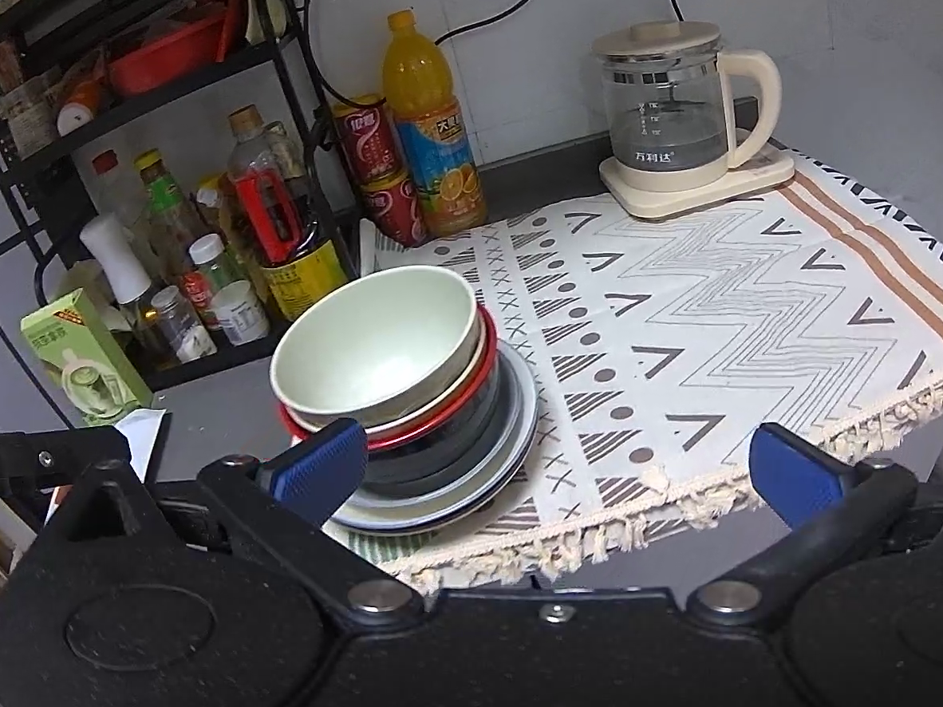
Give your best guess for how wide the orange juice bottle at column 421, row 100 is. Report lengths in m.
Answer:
0.078
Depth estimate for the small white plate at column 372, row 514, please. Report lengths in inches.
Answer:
14.6
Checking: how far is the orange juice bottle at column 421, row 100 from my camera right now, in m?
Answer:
0.643
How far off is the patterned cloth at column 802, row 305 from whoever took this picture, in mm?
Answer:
514
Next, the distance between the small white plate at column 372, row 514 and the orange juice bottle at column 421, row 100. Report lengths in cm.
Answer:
45.6
